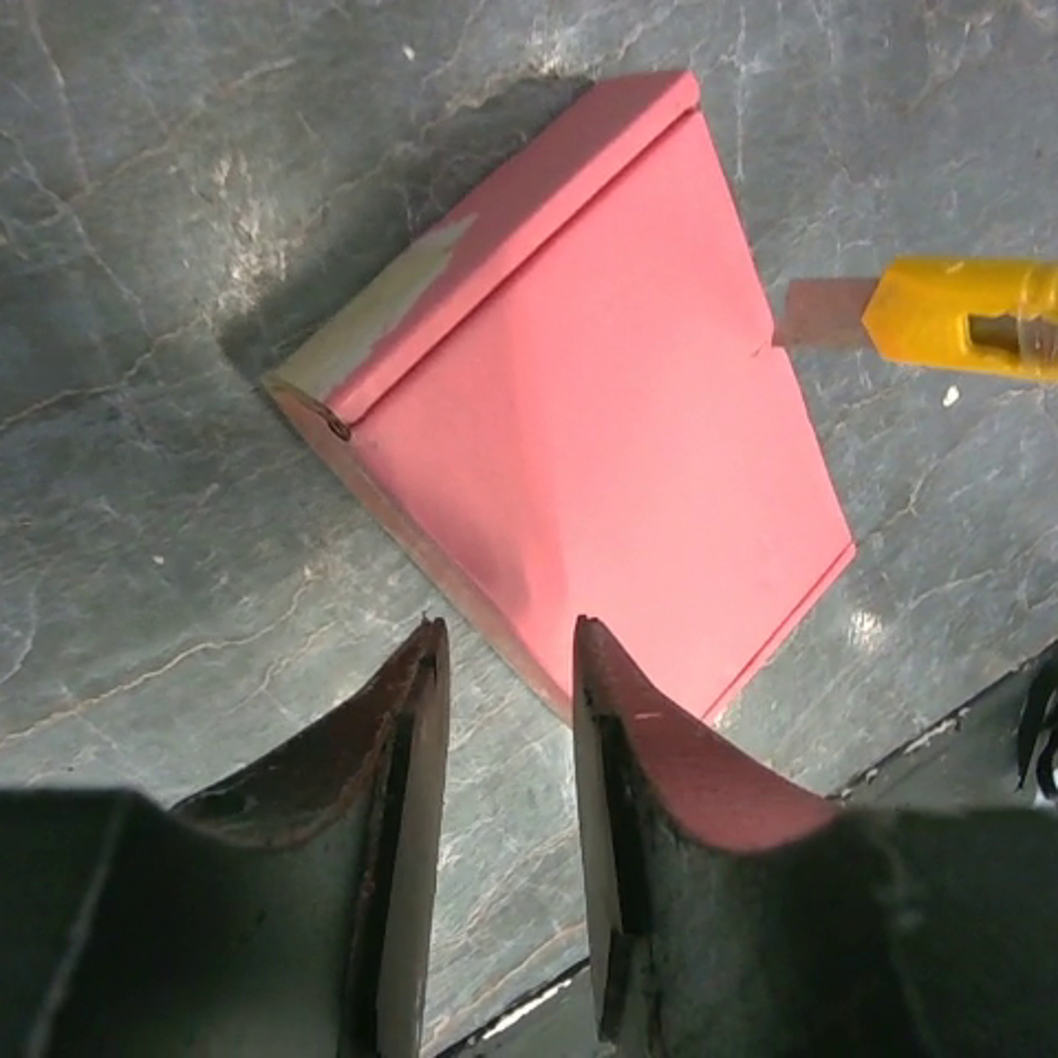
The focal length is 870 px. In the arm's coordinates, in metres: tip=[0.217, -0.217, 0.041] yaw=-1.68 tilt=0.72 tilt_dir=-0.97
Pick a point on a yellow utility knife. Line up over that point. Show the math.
Yellow utility knife: pixel (1043, 320)
Where the gripper would land: (465, 610)
Offset right in the picture ≈ 0.072 m
Offset up in the picture ≈ 0.053 m
Picture right, in the arm's axes = (cos(yaw), sin(yaw)) = (cos(-1.68), sin(-1.68)) = (-0.109, -0.994)
Picture up, in the arm's axes = (-sin(yaw), cos(yaw)) = (0.994, -0.109)
Move = offset right * picture right + offset up * picture up = 0.072 * (-0.109, -0.994) + 0.053 * (0.994, -0.109) = (0.045, -0.077) m
Goal = tip + move = (0.217, -0.217) + (0.045, -0.077) = (0.262, -0.294) m
Length of the move = sqrt(0.045^2 + (-0.077)^2) = 0.089 m
Lined up already (within 0.02 m)? 0.089 >= 0.02, so no
